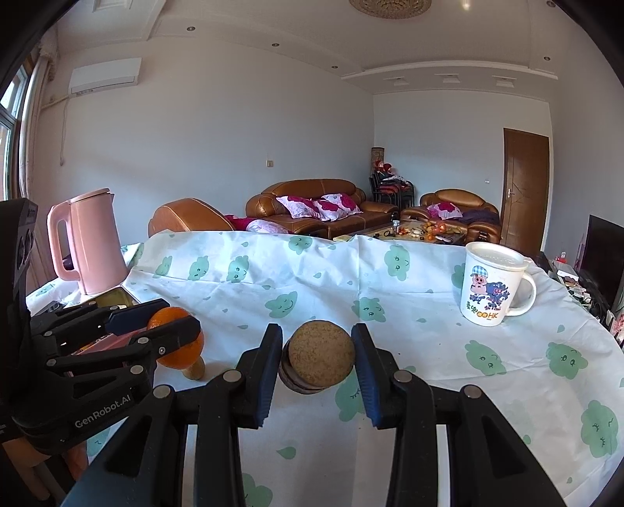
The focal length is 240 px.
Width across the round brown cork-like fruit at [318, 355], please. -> About 0.032 m.
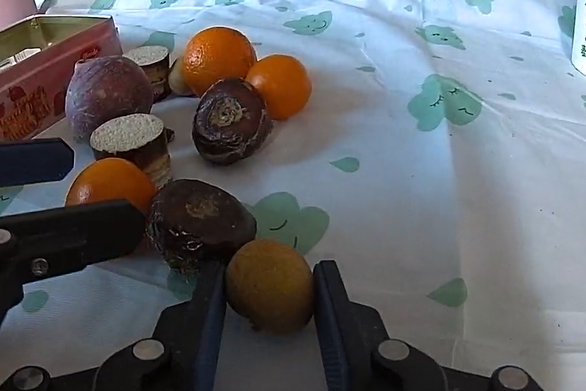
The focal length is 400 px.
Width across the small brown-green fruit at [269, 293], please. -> About 0.024 m.
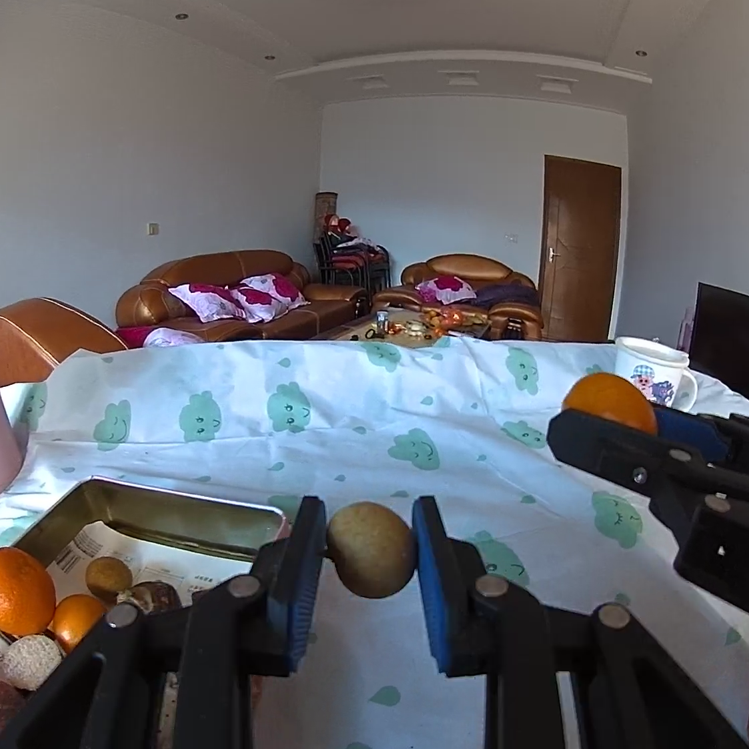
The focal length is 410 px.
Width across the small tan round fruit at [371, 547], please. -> About 0.022 m.
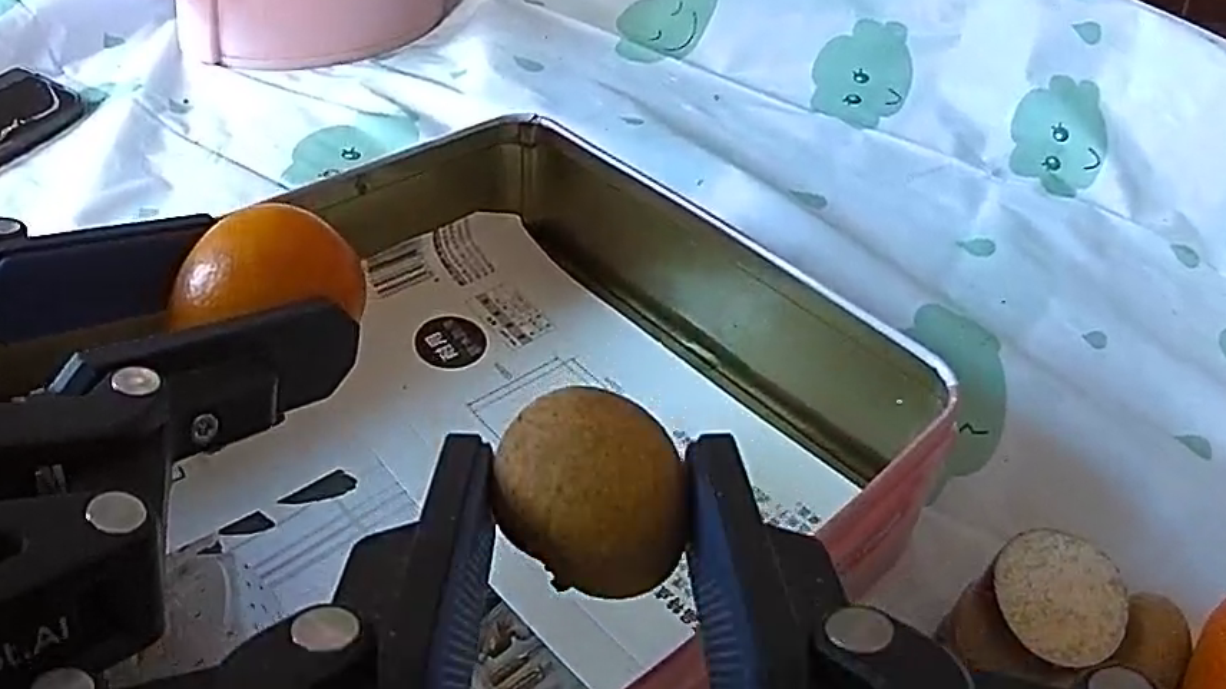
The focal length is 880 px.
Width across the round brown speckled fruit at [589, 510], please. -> About 0.029 m.
